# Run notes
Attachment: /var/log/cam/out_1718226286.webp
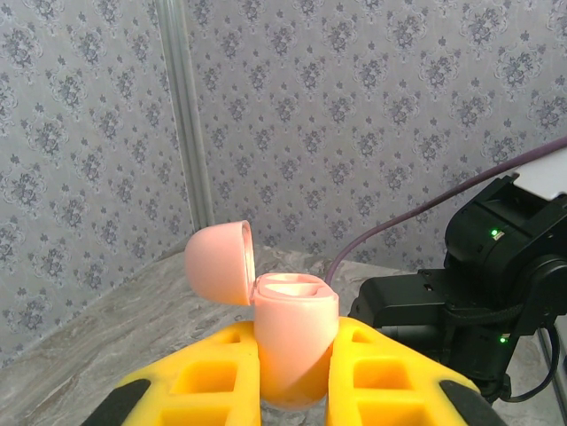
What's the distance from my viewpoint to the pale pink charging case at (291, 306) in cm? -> 7.4 centimetres.
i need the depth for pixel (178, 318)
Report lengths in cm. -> 58.3 centimetres.
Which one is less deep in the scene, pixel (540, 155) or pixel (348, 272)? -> Pixel (540, 155).
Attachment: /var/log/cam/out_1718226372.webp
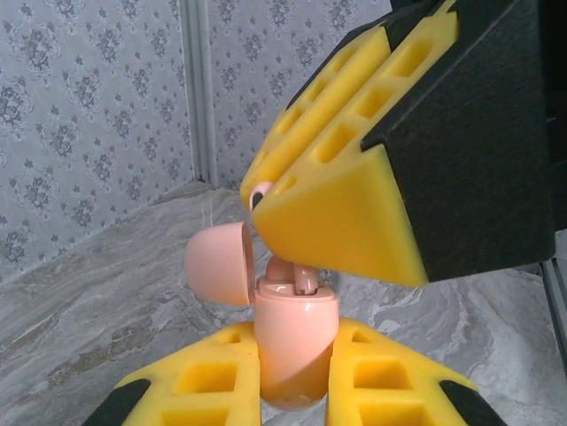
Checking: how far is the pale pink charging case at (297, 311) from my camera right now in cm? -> 7.4 centimetres.
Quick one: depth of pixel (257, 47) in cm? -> 68.5 centimetres.
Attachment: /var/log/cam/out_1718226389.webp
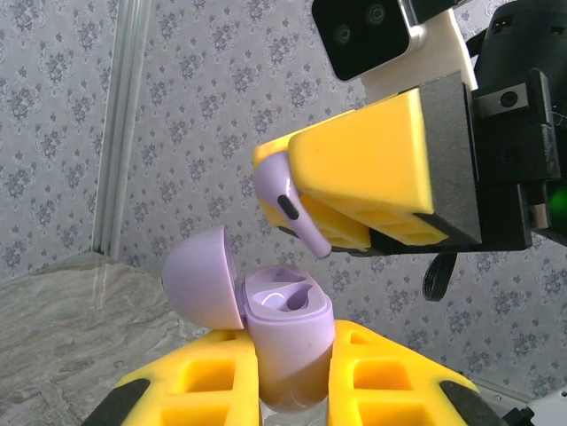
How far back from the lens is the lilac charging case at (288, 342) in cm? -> 8.1 centimetres.
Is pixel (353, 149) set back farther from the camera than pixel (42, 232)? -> No.
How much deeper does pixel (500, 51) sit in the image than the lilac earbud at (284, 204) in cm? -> 9.3 centimetres.
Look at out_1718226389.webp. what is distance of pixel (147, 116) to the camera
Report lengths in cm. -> 72.8 centimetres.
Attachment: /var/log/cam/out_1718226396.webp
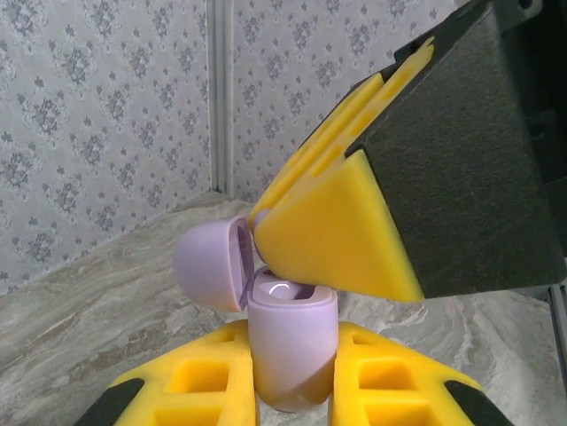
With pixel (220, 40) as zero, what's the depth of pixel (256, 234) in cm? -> -64.3 centimetres.
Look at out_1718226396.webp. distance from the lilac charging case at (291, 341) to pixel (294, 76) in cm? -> 70.9 centimetres.
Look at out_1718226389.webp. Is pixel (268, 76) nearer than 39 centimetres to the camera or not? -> No.
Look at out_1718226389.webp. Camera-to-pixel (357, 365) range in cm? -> 7.7 centimetres.
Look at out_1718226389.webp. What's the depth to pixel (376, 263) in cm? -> 66.6 centimetres.
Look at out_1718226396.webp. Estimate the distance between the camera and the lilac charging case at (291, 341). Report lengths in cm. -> 6.9 centimetres.
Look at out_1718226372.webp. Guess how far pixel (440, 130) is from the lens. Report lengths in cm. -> 6.1 centimetres.
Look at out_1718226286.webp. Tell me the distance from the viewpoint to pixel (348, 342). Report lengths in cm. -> 7.6 centimetres.
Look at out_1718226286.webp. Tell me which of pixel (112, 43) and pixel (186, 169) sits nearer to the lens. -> Pixel (112, 43).
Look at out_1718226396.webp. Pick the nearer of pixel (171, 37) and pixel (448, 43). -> Pixel (448, 43).
